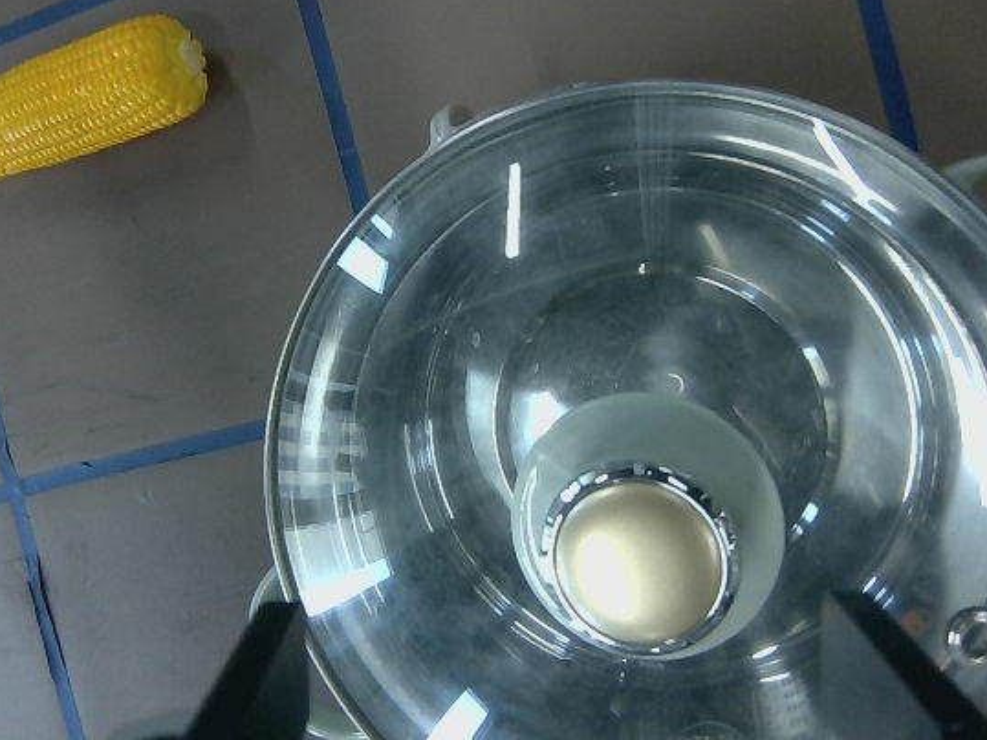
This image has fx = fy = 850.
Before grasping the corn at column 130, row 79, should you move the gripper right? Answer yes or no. no
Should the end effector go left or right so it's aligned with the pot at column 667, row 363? right
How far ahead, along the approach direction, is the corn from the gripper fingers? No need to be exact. 238 mm
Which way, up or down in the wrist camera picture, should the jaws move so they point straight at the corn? up
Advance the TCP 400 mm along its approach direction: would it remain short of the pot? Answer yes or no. no
